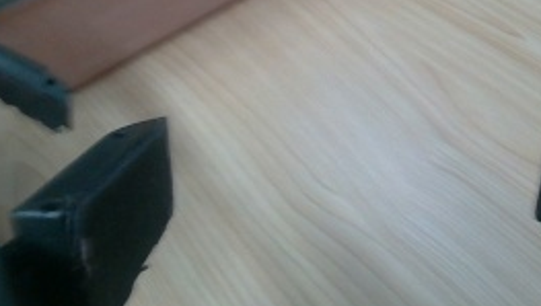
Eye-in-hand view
Operator: In this picture, how far from the camera is the surface at <486, 87>? Tell me briefly.
Robot: Its depth is about 9.4 in.
Operator: what's the real distance the surface at <486, 87> to the surface at <33, 113>
Tell me briefly.
Robot: Somewhere around 8.8 in.
Operator: Can you tell me which is farther away, the surface at <414, 72> or the surface at <342, 286>? Tell me briefly.
Robot: Farther: the surface at <414, 72>
Operator: Is the surface at <447, 9> less than 8 in out from the lens?
Robot: No
Operator: Estimate the camera's range to the surface at <375, 58>. Tell me briefly.
Robot: It's about 10.5 in away.
Operator: Range to the surface at <33, 113>? Tell me briefly.
Robot: The depth is 7.1 in.
Operator: What is the depth value of the surface at <321, 31>? Tell me briefly.
Robot: Roughly 11.3 in from the viewpoint.
